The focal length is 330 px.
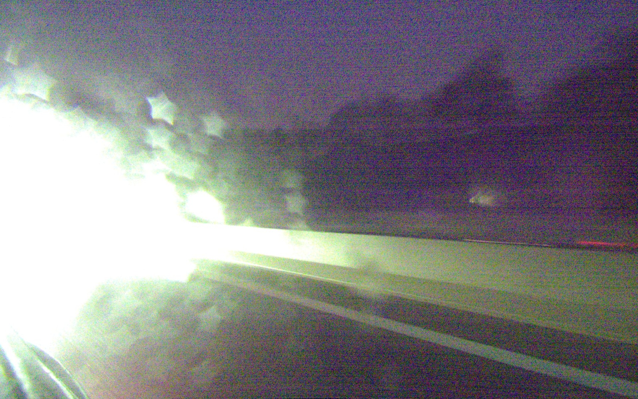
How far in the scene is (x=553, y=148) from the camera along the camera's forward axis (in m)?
32.5

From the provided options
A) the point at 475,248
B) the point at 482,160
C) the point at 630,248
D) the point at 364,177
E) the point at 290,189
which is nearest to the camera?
the point at 630,248

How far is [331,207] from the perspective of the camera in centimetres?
3976

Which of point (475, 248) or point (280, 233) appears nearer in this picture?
point (475, 248)

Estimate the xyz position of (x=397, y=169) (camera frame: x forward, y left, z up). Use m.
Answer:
(43.66, -10.99, 3.67)

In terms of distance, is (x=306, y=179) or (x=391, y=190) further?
(x=306, y=179)

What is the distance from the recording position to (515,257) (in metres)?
4.29

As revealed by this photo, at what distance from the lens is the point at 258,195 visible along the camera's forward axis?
52730 millimetres

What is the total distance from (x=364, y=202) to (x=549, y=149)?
1968 cm

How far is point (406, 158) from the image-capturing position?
3741 cm

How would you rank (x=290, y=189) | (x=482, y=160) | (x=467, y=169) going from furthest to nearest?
1. (x=290, y=189)
2. (x=482, y=160)
3. (x=467, y=169)

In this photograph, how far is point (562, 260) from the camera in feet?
13.1

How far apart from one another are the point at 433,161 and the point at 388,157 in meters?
13.4

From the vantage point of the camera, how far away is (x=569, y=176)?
25.1 m

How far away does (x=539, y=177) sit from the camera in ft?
90.4

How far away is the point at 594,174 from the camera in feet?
81.1

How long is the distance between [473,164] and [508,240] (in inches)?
1402

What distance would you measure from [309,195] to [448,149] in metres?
18.4

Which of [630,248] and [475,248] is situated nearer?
[630,248]

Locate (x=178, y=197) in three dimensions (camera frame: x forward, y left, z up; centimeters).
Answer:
(6688, 2723, 20)

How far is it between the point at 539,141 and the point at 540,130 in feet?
3.78

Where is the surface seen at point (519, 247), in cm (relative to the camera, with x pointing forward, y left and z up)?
(426, -264, -61)

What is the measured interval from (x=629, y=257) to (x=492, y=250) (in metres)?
1.34
